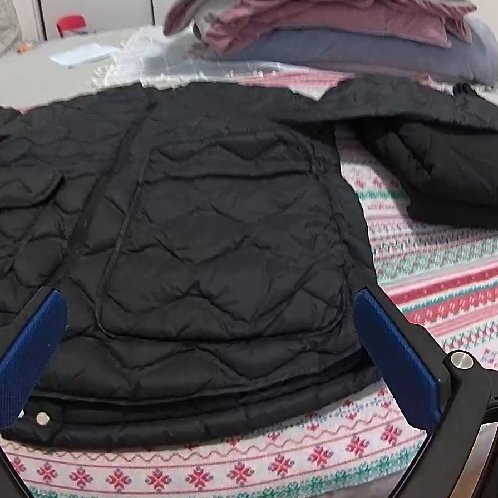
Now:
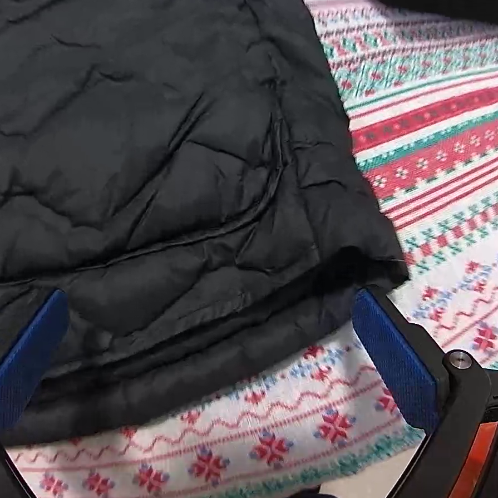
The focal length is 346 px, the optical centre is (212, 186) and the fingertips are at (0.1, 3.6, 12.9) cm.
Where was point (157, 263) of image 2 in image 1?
[277, 345]
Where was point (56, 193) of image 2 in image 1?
[223, 301]
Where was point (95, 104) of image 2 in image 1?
[246, 258]
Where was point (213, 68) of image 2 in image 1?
[315, 254]
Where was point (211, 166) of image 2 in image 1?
[311, 303]
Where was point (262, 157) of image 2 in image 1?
[336, 303]
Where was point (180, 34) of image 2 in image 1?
[297, 231]
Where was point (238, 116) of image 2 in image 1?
[327, 281]
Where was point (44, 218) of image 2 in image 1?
[214, 312]
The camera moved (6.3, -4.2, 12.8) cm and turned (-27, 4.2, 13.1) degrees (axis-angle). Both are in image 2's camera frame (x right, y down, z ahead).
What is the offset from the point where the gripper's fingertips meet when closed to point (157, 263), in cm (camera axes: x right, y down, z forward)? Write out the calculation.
Match in image 1: (277, 345)
Lens distortion: too large to triangulate
Depth by eye ≈ 13.0 cm
Right of the camera = (x − centre x) × depth / focal length = (157 − 212) × 13.0 / 346 = -2.1 cm
Down from the camera = (y − centre y) × depth / focal length = (263 − 186) × 13.0 / 346 = 2.9 cm
From the fingertips = (right, down, depth) − fingertips = (-2.1, 2.9, 13.0) − (0.1, 3.6, 12.9) = (-2.2, -0.7, 0.1) cm
Is that point where the fingertips would close? maybe
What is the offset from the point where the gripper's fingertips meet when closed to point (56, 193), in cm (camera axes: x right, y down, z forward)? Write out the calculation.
Match in image 1: (223, 301)
Lens distortion: too large to triangulate
Depth by eye ≈ 14.1 cm
Right of the camera ≈ -6.9 cm
Down from the camera ≈ 0.3 cm
From the fingertips = (right, down, depth) − fingertips = (-6.9, 0.3, 14.1) − (0.1, 3.6, 12.9) = (-7.0, -3.3, 1.2) cm
Is that point where the fingertips would close? no
